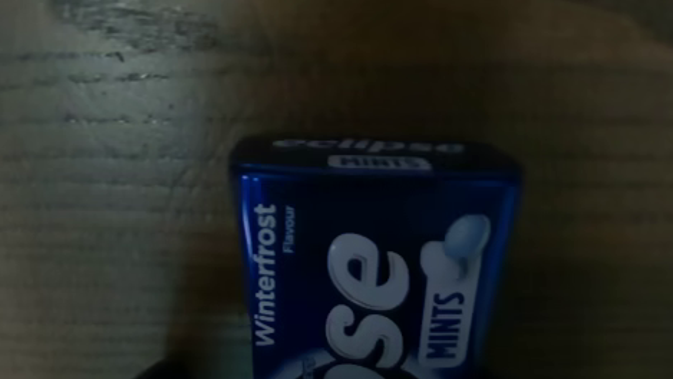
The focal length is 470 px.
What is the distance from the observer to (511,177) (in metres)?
0.063

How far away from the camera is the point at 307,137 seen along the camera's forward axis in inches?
3.15

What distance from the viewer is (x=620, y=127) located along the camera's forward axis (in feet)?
0.273

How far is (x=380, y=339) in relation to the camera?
0.067 meters

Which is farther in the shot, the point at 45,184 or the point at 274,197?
the point at 45,184

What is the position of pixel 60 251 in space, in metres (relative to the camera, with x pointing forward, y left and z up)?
(0.087, 0.052, -0.012)

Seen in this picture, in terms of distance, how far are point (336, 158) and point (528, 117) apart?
1.47 inches

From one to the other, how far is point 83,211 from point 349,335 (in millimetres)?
54

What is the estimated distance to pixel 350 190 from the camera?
6.2 centimetres

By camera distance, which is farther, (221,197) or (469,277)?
(221,197)

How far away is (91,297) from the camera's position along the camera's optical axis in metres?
0.090

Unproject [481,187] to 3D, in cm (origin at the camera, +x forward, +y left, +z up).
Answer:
(6.2, -1.9, 0.0)

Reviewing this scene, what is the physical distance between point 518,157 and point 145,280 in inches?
2.88

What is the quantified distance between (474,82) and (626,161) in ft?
0.104

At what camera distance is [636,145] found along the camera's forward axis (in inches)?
3.31

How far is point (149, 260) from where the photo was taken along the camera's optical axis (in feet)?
0.288

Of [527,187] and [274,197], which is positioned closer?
[274,197]
